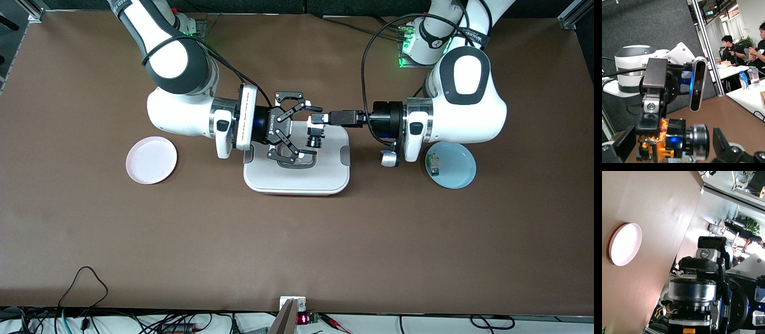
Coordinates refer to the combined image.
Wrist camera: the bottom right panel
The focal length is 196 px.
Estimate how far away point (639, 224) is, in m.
0.866
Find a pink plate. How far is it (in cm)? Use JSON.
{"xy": [624, 245], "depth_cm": 83.0}
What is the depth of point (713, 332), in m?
0.207
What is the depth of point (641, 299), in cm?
126.6
